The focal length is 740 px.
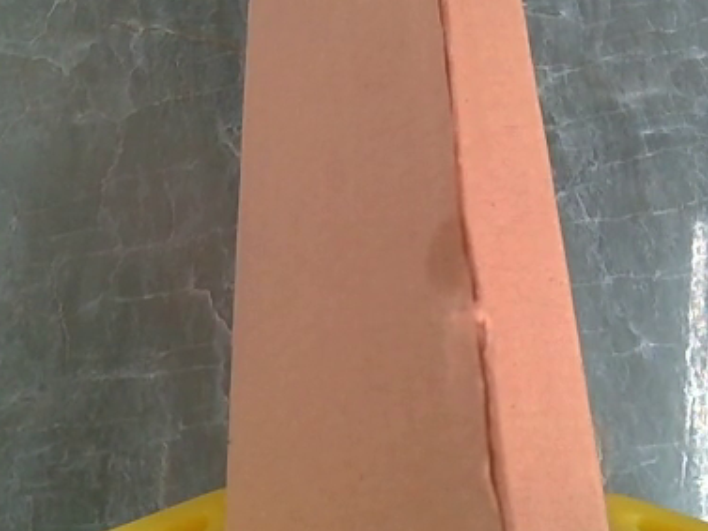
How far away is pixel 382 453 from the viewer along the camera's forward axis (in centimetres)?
6.9

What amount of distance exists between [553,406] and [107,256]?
16.4 centimetres

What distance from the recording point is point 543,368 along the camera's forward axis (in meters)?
0.07

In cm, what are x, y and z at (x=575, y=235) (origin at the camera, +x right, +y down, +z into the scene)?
(6.5, -0.9, 21.2)

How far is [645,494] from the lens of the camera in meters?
0.19

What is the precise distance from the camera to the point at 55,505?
0.627 feet

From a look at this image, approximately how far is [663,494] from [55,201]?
18.6 centimetres

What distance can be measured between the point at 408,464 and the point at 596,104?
0.18m

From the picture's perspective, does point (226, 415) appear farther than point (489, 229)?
Yes

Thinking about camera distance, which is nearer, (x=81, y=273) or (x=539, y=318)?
(x=539, y=318)

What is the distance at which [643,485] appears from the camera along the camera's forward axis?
0.19m

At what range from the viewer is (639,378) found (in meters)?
0.20

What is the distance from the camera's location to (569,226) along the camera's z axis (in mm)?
213

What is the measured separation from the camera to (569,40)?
23.2 centimetres

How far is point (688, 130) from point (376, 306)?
18.6 centimetres

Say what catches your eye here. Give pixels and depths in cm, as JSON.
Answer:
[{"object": "box", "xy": [367, 274], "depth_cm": 7.5}]

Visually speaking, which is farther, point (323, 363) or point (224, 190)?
point (224, 190)

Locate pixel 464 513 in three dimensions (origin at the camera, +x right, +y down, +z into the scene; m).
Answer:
(0.010, 0.022, 0.066)
